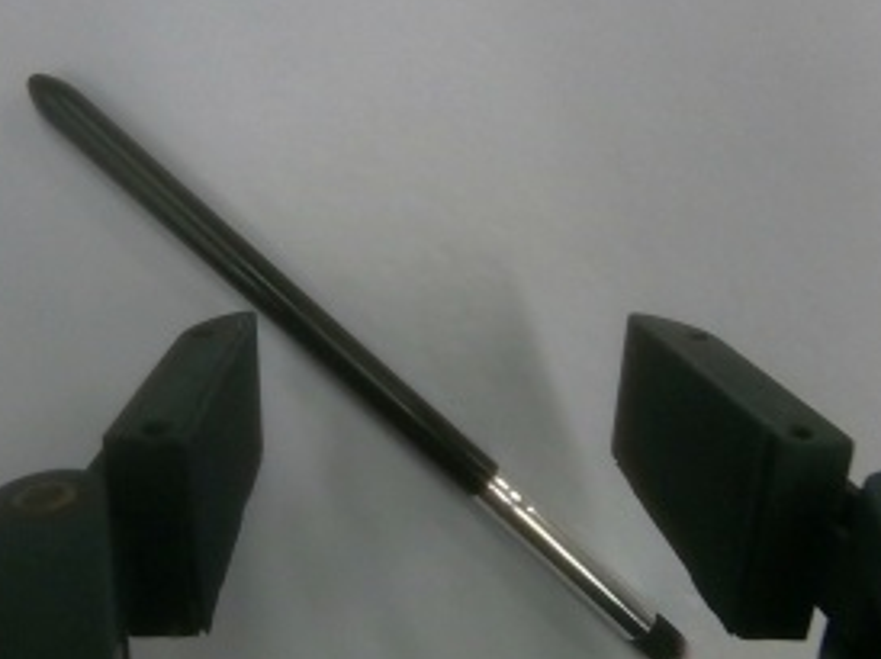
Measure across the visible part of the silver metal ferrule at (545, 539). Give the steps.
Real size ≈ 4.3 cm
Edge pixels: (487, 485), (645, 632)
Size in pixels = sqrt((645 - 487)^2 + (632 - 485)^2) = 216 px
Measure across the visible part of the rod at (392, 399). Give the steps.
Real size ≈ 16.2 cm
Edge pixels: (31, 77), (681, 658)
Size in pixels = sqrt((681 - 31)^2 + (658 - 77)^2) = 872 px
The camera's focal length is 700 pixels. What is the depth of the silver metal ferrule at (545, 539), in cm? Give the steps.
Depth = focal length * real size / size in pixels = 700 * 4.3 / 216 = 13.9 cm
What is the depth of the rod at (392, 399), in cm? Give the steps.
Depth = focal length * real size / size in pixels = 700 * 16.2 / 872 = 13.0 cm
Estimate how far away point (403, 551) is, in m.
0.14
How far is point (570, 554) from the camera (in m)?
0.14
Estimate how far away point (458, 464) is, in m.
0.13
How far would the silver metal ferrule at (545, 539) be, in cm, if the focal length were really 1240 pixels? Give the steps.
Depth = focal length * real size / size in pixels = 1240 * 4.3 / 216 = 24.7 cm
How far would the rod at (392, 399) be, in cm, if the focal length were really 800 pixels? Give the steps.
Depth = focal length * real size / size in pixels = 800 * 16.2 / 872 = 14.9 cm
